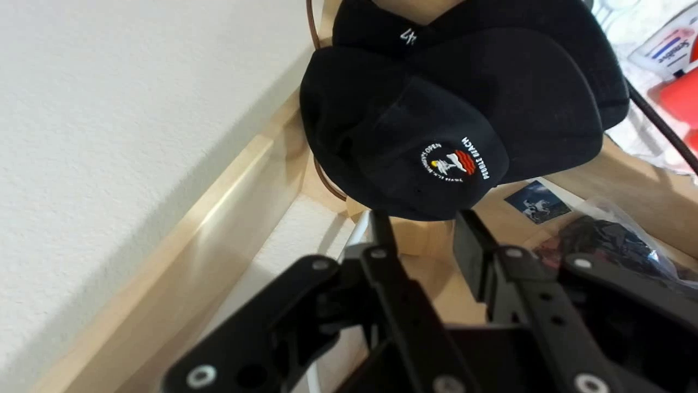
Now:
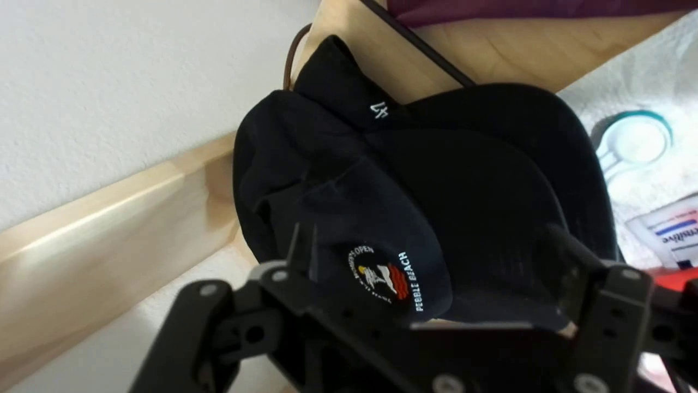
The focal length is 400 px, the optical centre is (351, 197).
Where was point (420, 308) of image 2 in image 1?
[486, 176]
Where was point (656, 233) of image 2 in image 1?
[652, 57]
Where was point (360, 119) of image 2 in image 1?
[396, 48]
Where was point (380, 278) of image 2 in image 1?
[451, 164]
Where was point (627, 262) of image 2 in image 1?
[636, 89]
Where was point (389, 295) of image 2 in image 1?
[460, 174]
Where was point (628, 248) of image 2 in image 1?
[634, 77]
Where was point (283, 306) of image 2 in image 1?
on the gripper
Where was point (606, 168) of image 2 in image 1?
[603, 21]
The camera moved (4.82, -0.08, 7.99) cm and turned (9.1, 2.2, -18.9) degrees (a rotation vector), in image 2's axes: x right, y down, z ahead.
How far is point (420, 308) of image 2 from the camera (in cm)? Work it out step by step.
Match in image 1: (486, 176)
Lens distortion: small
With the camera's turn undone = (486, 176) rotated by (-9.1, -2.2, 18.9) degrees = (460, 281)
Disparity in x = 460 - 420 = 40 px
Pixels from centre = 460 - 351 = 109 px
Depth = (focal length · move right - pixels from centre · move ahead) / disparity = (400 · 4.82 - 109 · 7.99) / 40 = (1928 - 870.91) / 40 = 1057.09 / 40 = 26.4 cm
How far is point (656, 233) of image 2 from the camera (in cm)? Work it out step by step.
Match in image 1: (652, 57)
Lens distortion: small
With the camera's turn undone = (652, 57) rotated by (-9.1, -2.2, 18.9) degrees = (640, 223)
Disparity in x = 640 - 656 = -16 px
Pixels from centre = 640 - 351 = 289 px
Depth = (focal length · move right - pixels from centre · move ahead) / disparity = (400 · 4.82 - 289 · 7.99) / (-16) = (1928 - 2309.11) / (-16) = -381.11 / (-16) = 23.8 cm
